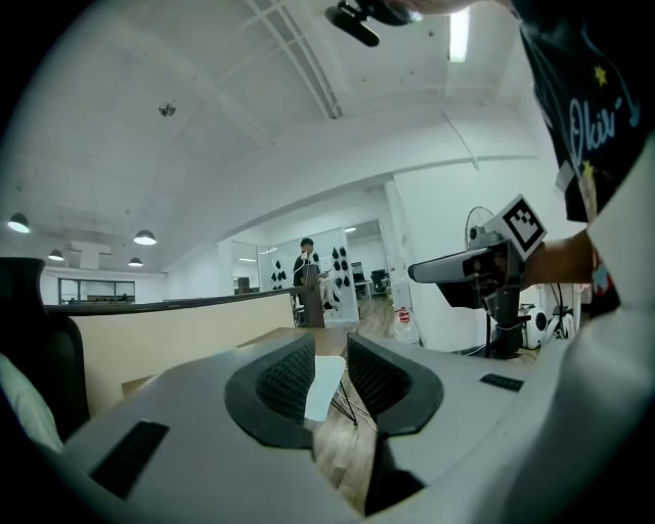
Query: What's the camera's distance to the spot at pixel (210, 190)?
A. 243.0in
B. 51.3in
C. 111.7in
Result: C
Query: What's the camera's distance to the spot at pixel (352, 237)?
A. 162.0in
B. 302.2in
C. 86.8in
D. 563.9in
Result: A
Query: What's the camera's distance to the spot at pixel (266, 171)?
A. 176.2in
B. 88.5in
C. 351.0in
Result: B
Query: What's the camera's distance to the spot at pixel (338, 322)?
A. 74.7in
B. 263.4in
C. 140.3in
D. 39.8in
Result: C
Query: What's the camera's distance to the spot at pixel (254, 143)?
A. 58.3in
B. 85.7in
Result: B
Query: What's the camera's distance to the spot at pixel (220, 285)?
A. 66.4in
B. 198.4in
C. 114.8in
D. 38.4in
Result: C
